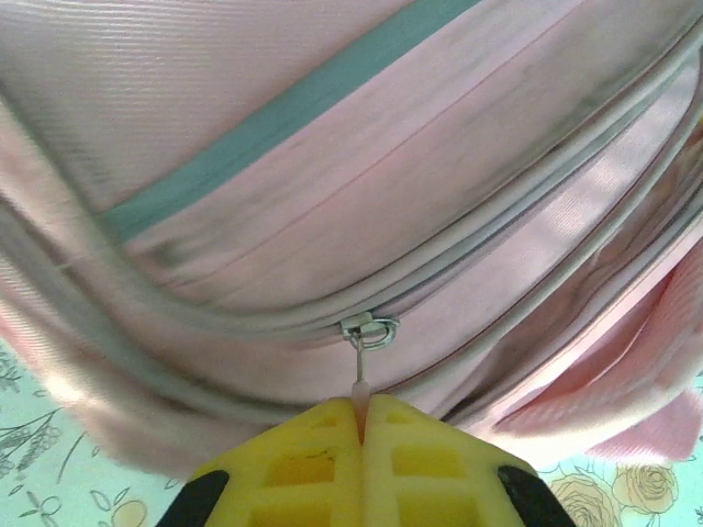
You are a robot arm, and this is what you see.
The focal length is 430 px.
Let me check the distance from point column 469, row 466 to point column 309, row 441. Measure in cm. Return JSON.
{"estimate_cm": 2.7}
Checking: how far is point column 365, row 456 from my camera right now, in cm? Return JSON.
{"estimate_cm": 6.7}
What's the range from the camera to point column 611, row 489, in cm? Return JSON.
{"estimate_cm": 19.9}
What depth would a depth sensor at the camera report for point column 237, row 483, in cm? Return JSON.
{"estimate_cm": 6.1}
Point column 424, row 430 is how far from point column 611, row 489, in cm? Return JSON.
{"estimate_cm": 18.1}
